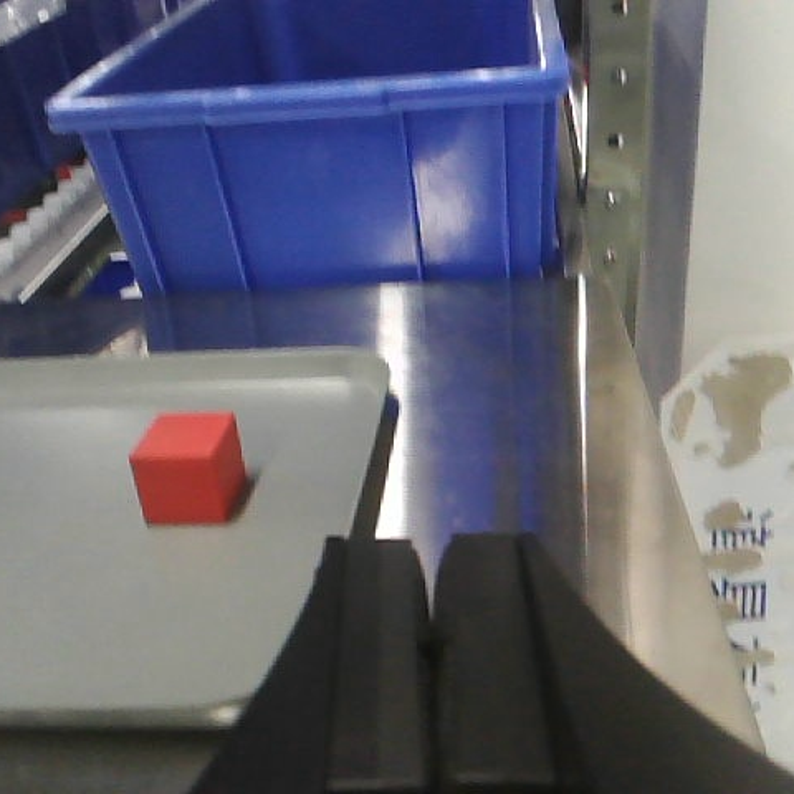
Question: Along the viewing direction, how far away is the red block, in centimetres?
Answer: 33.9

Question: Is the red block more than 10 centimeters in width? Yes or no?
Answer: No.

